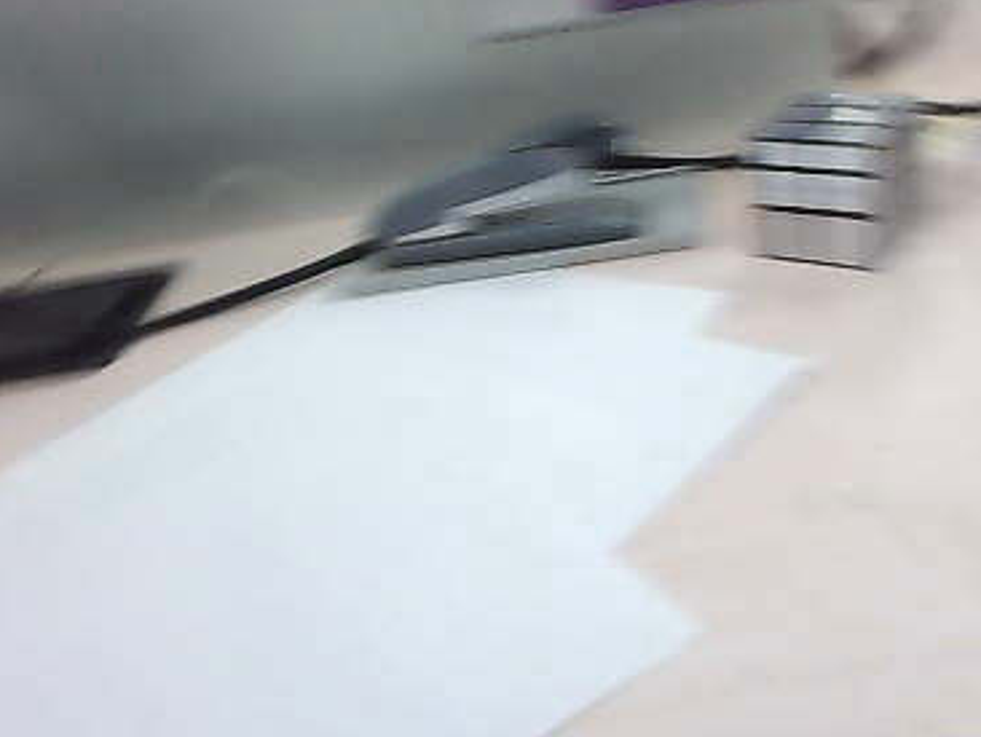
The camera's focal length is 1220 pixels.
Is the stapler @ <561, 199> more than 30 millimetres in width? Yes
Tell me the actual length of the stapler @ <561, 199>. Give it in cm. 16.4 centimetres
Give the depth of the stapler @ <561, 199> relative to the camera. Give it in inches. 23.0 inches
